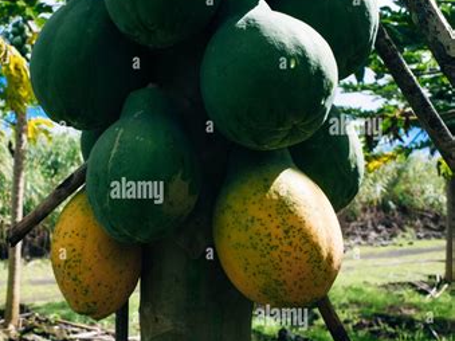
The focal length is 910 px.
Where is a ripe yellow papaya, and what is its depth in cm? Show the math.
Location: (277, 231)
Edge pixels: (243, 152), (304, 305)
Size in the image = sqrt((304 - 243)**2 + (305 - 152)**2) = 165 px
Actual size ~ 17.3 cm
Depth = focal length * actual size / size in the image = 910 * 17.3 / 165 = 95.4 cm
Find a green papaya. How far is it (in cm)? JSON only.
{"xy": [266, 75], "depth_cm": 94.1}
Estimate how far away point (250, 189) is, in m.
0.951
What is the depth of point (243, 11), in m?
0.953
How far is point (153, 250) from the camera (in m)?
0.986
